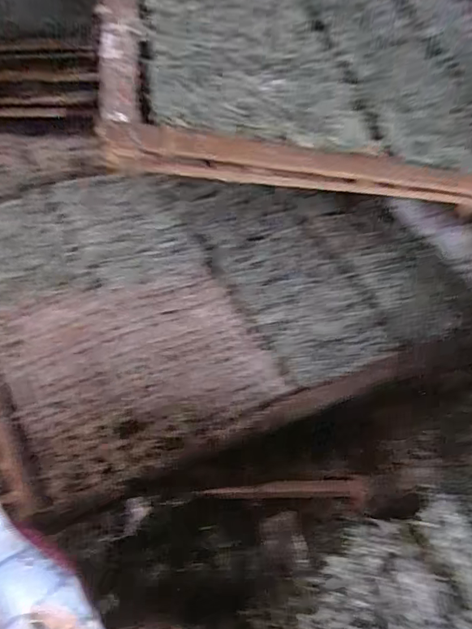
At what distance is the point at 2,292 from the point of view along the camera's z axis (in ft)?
3.019

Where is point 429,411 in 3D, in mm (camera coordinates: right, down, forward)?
(364, 200, 848)

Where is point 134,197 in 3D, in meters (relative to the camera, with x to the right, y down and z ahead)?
(-0.235, -0.226, 1.144)

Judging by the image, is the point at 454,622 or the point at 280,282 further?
the point at 280,282

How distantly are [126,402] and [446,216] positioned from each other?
1013 mm

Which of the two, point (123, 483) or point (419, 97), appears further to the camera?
point (419, 97)

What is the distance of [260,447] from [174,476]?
0.154 metres

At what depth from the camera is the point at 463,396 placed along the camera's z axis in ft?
2.886

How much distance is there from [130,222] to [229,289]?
0.277 m

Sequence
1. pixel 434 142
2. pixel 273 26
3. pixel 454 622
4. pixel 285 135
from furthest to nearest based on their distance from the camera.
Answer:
pixel 273 26 → pixel 434 142 → pixel 285 135 → pixel 454 622

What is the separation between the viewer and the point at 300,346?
0.867 metres

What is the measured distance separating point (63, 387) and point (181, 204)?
52.6 cm

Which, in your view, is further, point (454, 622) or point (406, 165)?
point (406, 165)

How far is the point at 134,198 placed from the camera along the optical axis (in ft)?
3.755

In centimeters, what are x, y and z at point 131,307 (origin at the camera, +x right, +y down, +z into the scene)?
(-20.7, 0.8, 91.5)

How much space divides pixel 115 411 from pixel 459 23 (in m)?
0.959

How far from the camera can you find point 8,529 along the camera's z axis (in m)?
0.278

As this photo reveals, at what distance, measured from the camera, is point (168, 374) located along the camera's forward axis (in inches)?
31.84

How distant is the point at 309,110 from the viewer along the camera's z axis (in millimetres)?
567

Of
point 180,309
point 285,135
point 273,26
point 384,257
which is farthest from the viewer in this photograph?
point 384,257

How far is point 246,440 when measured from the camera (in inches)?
29.01

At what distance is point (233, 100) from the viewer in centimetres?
53.5

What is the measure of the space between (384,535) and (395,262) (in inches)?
29.40
